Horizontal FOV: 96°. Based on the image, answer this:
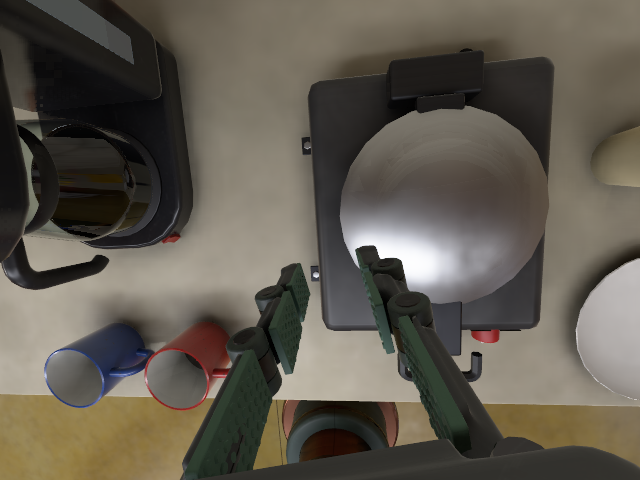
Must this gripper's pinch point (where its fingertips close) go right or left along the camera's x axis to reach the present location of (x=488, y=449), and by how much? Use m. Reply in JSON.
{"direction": "right", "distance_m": 0.028}

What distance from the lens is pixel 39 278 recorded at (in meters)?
0.267

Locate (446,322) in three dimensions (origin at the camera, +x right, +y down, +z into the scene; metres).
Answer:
(0.119, 0.078, 0.269)

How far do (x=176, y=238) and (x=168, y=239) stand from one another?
16 mm

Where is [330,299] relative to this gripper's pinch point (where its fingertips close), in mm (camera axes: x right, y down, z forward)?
(5, 40, 155)

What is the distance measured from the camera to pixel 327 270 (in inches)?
12.53

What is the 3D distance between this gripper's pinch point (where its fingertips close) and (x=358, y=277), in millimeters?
151

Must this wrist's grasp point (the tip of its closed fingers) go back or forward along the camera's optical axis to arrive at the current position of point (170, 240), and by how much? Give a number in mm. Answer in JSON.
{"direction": "forward", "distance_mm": 219}

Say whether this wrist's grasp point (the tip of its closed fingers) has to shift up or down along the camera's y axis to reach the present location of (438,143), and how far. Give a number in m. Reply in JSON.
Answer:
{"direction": "up", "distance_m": 0.106}

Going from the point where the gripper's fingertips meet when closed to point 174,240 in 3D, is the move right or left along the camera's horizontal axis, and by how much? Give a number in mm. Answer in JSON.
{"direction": "left", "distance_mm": 207}

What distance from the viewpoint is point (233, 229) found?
39.4cm

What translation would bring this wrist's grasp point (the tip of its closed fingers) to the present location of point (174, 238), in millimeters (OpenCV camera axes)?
(-205, -29, 220)

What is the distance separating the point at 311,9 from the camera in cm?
34.1

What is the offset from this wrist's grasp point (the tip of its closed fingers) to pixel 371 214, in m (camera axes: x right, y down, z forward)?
(0.038, -0.049, 0.080)

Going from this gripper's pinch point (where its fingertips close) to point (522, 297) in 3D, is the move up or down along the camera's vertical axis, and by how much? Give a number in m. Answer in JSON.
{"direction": "down", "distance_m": 0.033}

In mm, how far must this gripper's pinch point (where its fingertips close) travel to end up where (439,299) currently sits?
143

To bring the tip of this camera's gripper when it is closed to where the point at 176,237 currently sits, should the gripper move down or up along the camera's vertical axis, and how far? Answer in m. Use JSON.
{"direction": "up", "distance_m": 0.031}

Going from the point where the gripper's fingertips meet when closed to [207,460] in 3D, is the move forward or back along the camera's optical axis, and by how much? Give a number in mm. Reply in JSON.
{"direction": "back", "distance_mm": 98}
